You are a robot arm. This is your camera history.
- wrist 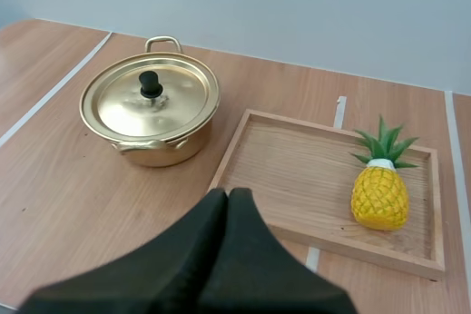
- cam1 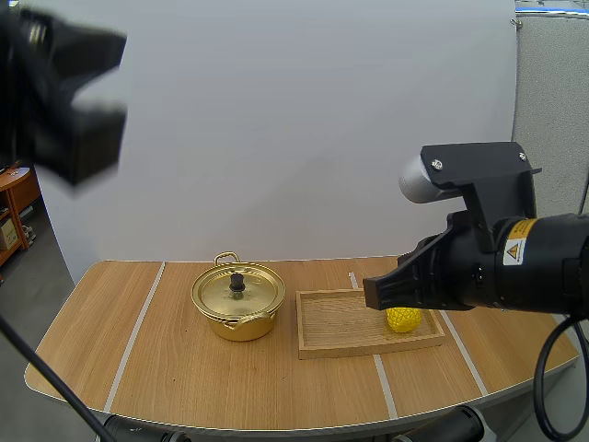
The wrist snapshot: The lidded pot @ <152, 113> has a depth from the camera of 426 millimeters.
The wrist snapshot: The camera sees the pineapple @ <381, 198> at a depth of 360 millimeters.
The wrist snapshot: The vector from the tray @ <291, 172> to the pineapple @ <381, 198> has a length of 124 millimeters.
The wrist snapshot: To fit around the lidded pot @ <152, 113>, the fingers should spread 169 millimeters.
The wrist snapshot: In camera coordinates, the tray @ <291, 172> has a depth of 447 millimeters.
